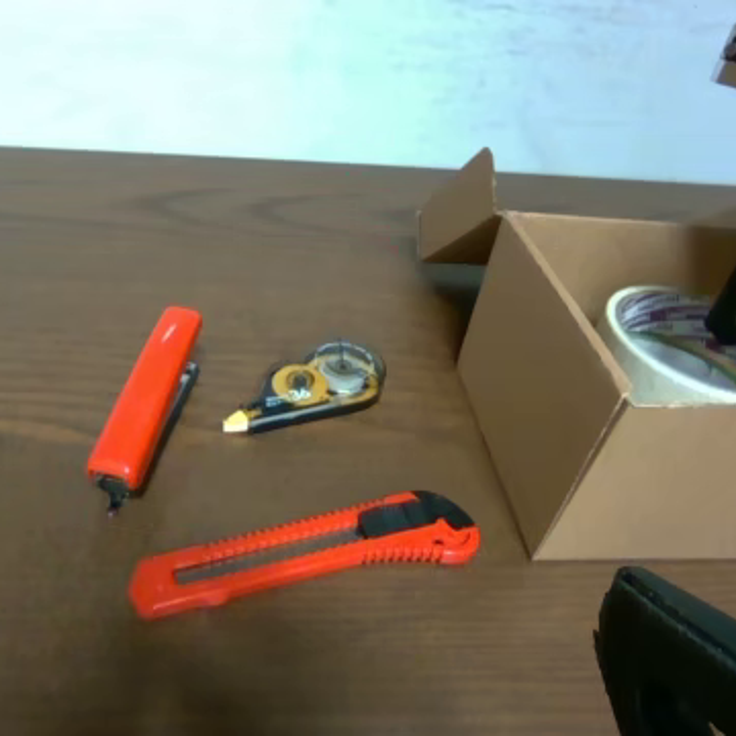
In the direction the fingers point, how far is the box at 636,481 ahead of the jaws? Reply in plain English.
It's 13.7 centimetres.
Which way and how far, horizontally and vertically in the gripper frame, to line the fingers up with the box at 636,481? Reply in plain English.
The gripper should go 13.3 centimetres to the right and 7.7 centimetres down.
